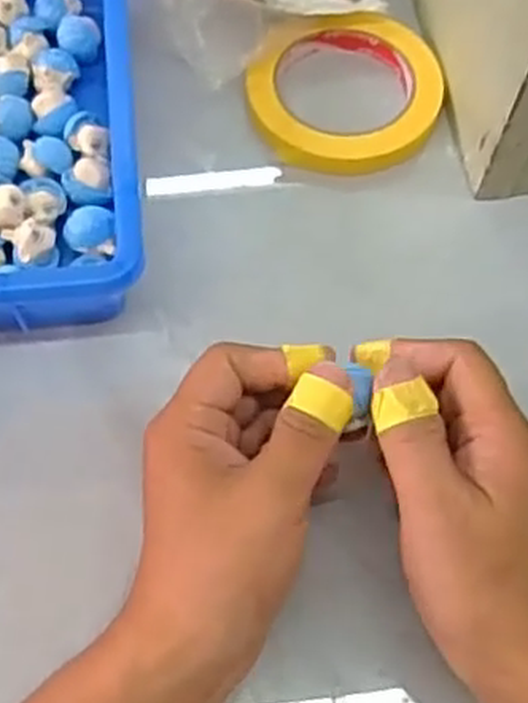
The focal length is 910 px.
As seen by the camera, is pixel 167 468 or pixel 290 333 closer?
pixel 167 468

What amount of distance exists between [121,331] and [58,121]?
0.415 ft

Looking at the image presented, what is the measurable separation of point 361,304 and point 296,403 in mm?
125

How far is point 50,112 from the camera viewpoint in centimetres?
49.4

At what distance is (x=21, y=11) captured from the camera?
52.1 cm

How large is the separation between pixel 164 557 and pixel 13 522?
11.1cm

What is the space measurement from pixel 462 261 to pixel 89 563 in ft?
0.799

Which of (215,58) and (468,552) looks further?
(215,58)

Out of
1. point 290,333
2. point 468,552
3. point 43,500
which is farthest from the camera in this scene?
point 290,333

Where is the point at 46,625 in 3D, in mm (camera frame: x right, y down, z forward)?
(-97, 123, 410)

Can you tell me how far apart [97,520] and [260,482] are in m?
0.120

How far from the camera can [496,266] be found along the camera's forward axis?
0.490m

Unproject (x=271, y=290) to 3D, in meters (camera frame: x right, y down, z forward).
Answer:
(0.004, -0.032, 0.480)

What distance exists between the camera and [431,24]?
539 mm

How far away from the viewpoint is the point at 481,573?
1.101 ft

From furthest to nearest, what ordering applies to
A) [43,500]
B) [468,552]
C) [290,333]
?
1. [290,333]
2. [43,500]
3. [468,552]

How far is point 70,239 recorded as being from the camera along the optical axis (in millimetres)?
460

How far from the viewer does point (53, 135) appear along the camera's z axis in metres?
0.489

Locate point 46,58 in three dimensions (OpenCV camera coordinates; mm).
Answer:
(-124, -167, 511)

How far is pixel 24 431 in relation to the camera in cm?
43.5

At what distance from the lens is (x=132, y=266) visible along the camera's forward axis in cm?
41.0

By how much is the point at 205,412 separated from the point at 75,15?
28.7 cm

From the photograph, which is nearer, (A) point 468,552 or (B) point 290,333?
(A) point 468,552
